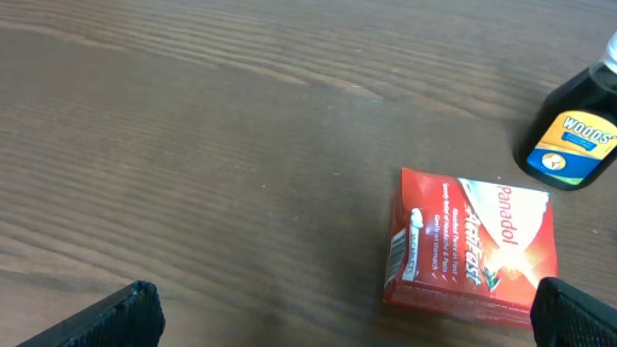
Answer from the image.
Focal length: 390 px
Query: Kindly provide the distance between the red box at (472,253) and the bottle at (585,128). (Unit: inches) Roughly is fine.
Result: Approximately 4 in.
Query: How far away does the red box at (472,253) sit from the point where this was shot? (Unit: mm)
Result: Approximately 194 mm.
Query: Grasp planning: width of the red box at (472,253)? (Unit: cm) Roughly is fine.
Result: Approximately 8 cm.
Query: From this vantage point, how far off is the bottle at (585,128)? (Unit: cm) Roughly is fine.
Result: Approximately 22 cm.
